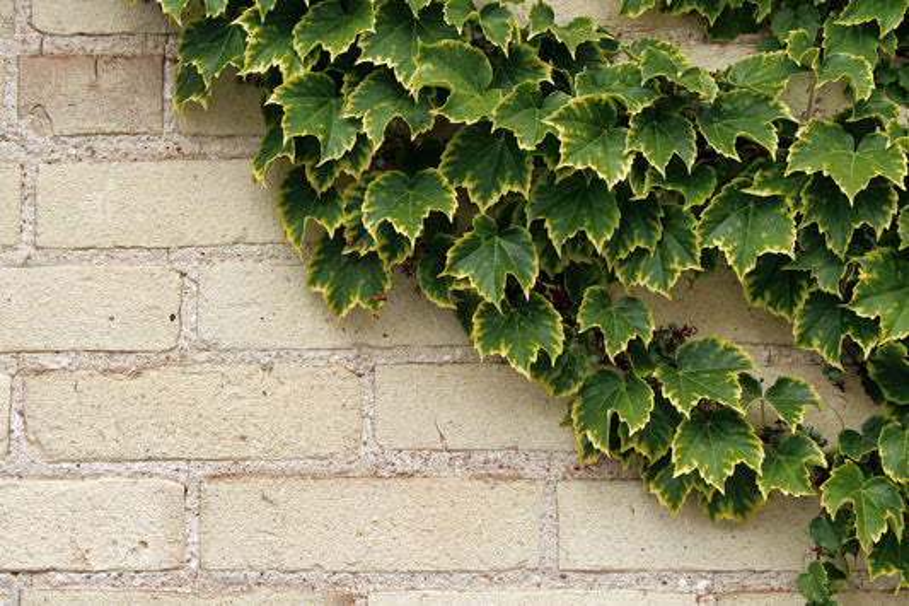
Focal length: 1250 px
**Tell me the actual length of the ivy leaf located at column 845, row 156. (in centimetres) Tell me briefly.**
6.8 cm.

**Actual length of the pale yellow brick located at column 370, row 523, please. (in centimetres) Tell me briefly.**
21.8 cm, roughly.

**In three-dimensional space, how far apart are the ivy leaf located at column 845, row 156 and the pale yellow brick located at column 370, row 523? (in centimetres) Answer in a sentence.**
I get 37.3 cm.

